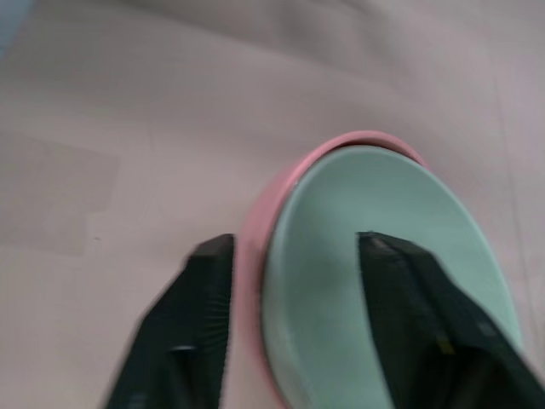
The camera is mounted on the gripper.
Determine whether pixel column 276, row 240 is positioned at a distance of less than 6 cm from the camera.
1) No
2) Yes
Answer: 1) No
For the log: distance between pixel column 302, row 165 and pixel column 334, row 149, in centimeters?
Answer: 2.0 cm
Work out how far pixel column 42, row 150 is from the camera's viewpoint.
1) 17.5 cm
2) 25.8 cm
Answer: 1) 17.5 cm
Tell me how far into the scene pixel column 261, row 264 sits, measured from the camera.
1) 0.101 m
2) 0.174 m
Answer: 1) 0.101 m
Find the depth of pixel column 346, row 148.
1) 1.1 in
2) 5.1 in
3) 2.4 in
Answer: 2) 5.1 in
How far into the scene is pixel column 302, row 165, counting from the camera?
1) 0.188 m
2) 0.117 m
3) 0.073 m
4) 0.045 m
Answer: 2) 0.117 m
